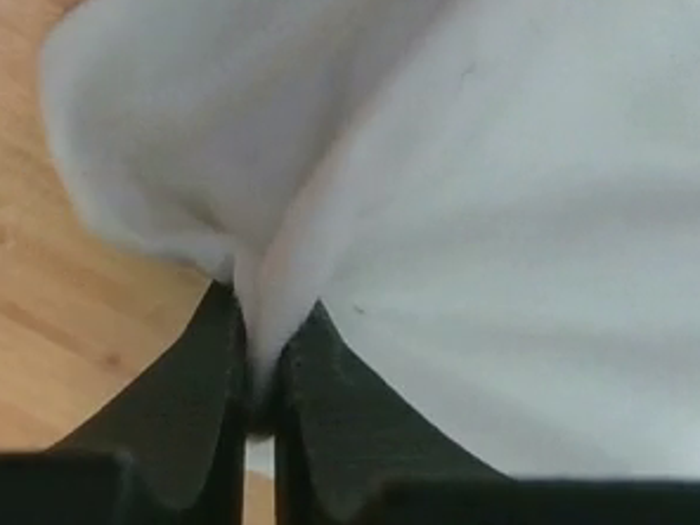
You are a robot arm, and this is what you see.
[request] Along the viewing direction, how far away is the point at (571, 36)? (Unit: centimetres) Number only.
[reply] 15
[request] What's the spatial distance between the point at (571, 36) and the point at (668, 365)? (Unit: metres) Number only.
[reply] 0.07
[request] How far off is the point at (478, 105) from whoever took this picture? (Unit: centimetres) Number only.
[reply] 15
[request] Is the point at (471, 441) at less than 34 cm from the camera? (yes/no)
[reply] Yes
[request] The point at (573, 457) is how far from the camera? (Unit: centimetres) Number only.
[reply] 19
